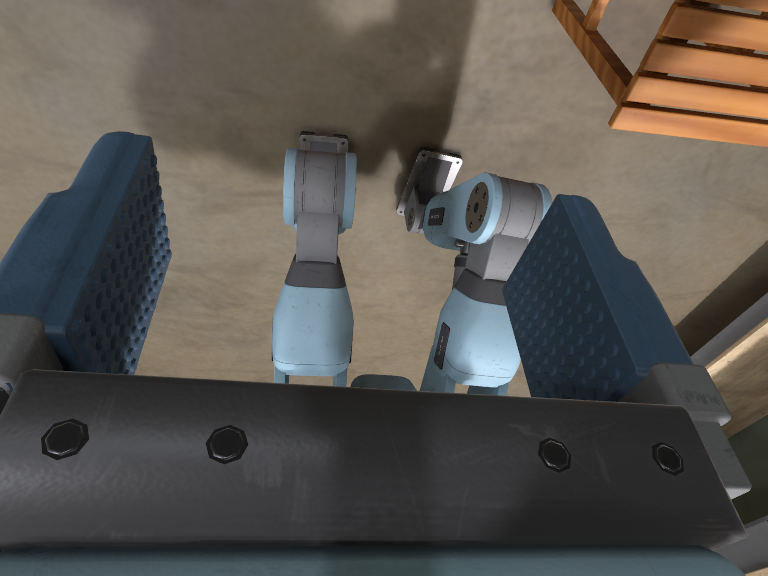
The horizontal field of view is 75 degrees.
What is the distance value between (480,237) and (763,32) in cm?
48.2

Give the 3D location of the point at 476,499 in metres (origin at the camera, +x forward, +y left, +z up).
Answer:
(0.062, -0.011, -0.026)

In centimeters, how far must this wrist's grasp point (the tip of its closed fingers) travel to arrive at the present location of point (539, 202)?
81.1

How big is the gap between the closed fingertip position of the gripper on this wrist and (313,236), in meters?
0.716

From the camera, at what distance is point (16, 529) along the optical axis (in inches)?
1.98

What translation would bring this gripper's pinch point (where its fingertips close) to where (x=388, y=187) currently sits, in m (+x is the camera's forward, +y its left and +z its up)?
(1.288, -0.020, 0.269)

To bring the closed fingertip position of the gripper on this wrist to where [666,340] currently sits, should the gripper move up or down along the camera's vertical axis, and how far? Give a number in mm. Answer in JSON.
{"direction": "down", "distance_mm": 26}

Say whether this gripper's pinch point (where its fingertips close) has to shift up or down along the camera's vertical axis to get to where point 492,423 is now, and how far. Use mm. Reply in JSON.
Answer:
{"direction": "down", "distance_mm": 35}

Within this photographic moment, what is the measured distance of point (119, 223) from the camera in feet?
0.303

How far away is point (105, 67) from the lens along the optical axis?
112.2 centimetres

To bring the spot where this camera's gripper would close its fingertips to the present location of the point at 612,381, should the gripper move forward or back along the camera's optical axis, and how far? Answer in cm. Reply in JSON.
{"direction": "back", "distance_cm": 3.2}

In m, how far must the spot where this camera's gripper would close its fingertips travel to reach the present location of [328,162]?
0.714

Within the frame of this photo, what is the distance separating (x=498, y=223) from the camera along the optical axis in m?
0.868

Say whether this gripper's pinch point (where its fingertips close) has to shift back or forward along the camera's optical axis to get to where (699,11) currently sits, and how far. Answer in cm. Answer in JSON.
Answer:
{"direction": "forward", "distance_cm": 53.5}

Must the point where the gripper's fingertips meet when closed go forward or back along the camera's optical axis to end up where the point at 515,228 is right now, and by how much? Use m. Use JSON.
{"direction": "forward", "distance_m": 0.748}

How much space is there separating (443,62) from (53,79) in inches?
35.06

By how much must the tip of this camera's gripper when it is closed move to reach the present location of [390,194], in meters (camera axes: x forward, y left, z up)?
(1.308, -0.026, 0.253)

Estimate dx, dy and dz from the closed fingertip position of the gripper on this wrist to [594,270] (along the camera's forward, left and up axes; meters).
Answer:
(-0.022, -0.052, -0.013)

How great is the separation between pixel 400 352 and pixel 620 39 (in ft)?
4.365

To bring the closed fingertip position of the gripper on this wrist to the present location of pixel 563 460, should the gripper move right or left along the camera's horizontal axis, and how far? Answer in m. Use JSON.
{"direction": "right", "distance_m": 0.031}
